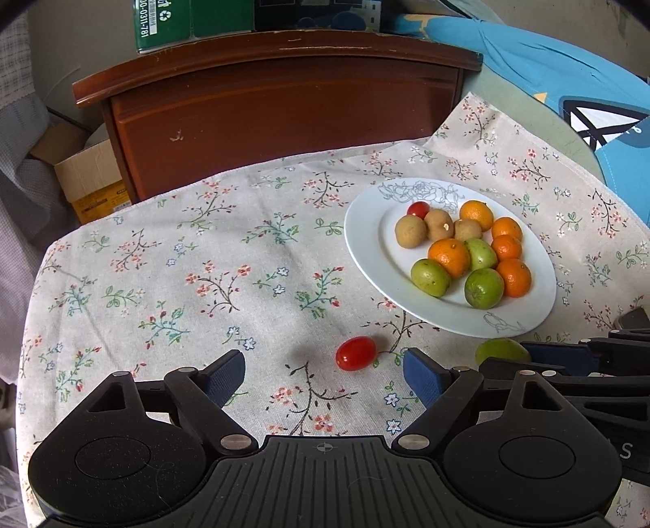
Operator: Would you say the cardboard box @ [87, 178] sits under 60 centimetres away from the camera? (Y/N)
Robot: Y
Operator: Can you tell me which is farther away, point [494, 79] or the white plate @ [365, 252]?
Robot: Point [494, 79]
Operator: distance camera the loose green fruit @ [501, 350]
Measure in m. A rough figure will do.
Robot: 0.15 metres
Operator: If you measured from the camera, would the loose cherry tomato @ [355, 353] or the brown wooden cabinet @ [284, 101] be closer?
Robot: The loose cherry tomato
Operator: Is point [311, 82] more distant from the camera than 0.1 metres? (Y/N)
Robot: Y
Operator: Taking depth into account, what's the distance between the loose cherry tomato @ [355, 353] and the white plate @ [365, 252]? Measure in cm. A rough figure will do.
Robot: 9 centimetres
